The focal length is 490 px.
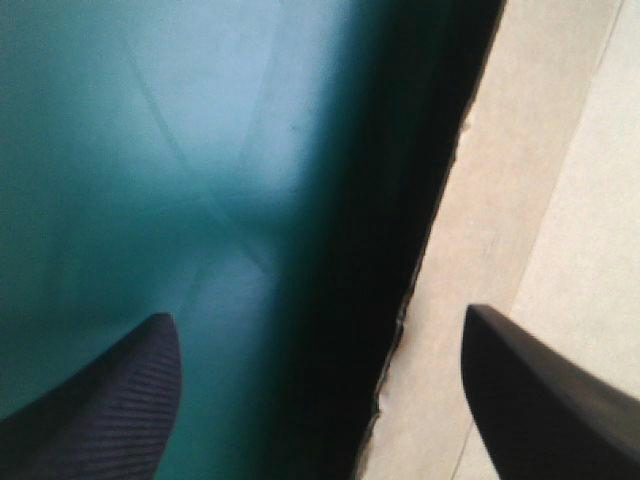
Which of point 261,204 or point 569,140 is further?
point 569,140

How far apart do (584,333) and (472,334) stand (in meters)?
0.157

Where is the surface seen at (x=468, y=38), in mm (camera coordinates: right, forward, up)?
(51, 166, 59)

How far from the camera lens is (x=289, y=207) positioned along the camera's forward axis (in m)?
0.153

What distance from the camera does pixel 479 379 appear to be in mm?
108

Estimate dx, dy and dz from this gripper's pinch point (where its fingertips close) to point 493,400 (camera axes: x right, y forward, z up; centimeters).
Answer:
(3.5, -1.9, -0.6)

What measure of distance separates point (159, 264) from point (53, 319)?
30 millimetres

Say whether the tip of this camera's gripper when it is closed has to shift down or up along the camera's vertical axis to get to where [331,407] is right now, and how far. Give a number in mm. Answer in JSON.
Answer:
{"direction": "down", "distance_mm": 38}

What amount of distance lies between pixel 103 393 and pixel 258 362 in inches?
3.29

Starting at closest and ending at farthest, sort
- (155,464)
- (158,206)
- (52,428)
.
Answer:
1. (52,428)
2. (155,464)
3. (158,206)

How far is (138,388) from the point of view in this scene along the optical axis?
9.5 cm

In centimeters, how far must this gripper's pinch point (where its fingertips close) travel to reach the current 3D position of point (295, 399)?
6.2

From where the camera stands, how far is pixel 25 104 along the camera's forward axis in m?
0.119

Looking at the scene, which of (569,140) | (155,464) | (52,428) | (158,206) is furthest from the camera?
(569,140)

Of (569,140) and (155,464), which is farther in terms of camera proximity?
(569,140)

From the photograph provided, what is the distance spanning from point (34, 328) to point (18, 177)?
0.040 m

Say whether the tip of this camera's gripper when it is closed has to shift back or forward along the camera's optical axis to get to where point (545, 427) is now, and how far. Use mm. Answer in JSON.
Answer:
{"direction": "back", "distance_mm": 39}

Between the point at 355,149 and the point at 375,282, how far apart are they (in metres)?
0.048

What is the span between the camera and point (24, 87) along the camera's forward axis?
0.118 meters

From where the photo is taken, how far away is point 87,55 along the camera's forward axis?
0.121 meters

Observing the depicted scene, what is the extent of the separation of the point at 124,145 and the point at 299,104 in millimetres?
50

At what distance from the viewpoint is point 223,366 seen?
159mm

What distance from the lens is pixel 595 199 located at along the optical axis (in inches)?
8.53

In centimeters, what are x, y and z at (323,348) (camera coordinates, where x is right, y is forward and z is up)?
(0.3, 17.2, -4.6)

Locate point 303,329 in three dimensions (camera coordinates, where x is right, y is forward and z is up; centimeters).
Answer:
(-0.4, 16.6, -3.8)

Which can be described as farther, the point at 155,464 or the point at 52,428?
the point at 155,464

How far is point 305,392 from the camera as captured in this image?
17.3 centimetres
